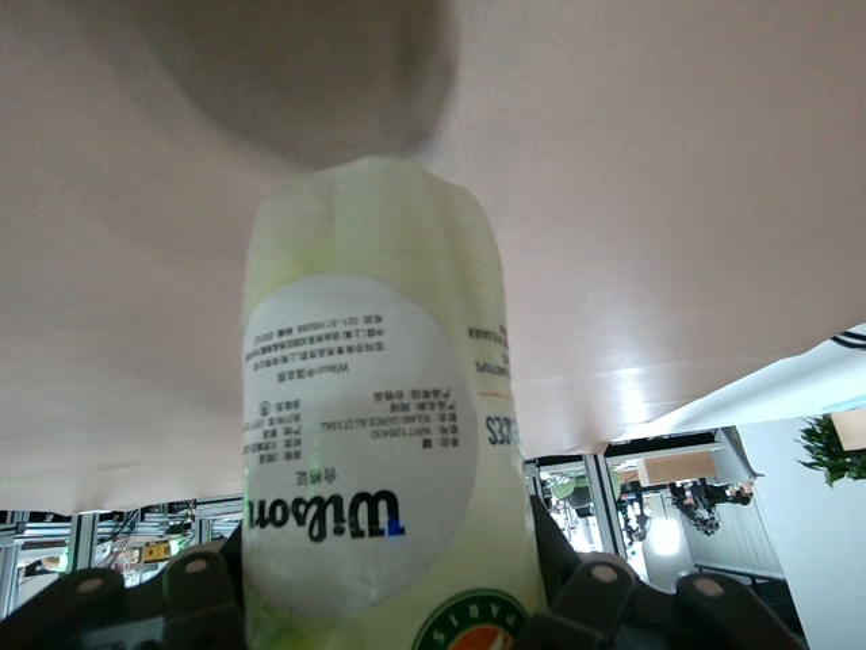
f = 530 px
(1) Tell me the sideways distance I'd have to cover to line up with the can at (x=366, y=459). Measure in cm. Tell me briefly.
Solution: 0.4 cm to the left, roughly.
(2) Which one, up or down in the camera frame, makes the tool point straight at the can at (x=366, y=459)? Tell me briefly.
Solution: Looks like up.
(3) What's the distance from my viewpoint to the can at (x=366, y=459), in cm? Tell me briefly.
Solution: That's 10.7 cm.
